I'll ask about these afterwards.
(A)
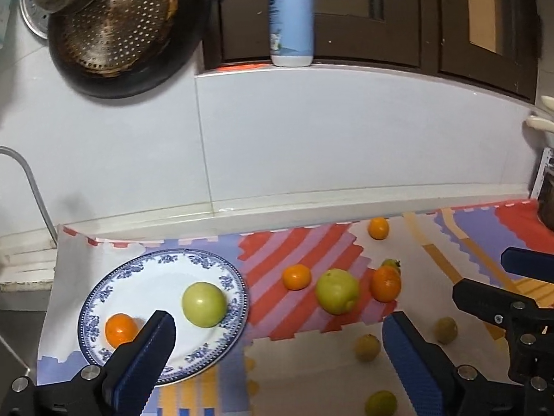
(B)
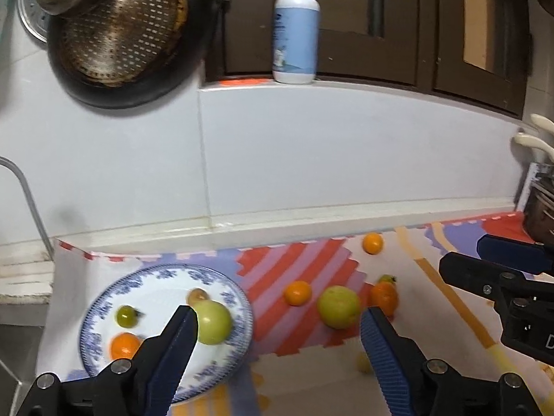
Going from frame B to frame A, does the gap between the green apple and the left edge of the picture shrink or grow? Shrink
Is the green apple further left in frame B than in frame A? No
